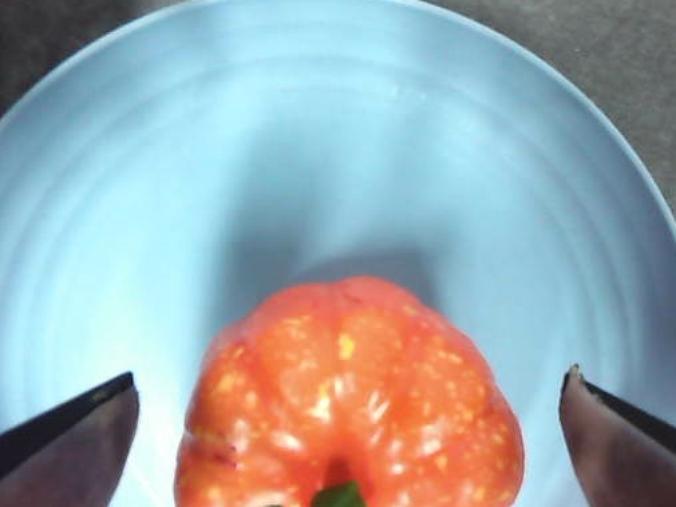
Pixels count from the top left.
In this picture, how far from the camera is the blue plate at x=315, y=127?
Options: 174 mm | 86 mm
174 mm
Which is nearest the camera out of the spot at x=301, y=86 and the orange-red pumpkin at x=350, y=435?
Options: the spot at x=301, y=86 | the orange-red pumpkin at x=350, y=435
the orange-red pumpkin at x=350, y=435
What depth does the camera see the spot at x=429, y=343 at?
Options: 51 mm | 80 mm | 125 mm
125 mm
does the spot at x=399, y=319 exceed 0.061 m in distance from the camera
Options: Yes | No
Yes
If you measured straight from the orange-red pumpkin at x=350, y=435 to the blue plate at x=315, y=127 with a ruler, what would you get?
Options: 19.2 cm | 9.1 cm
9.1 cm
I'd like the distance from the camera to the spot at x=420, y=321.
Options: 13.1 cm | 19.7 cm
13.1 cm
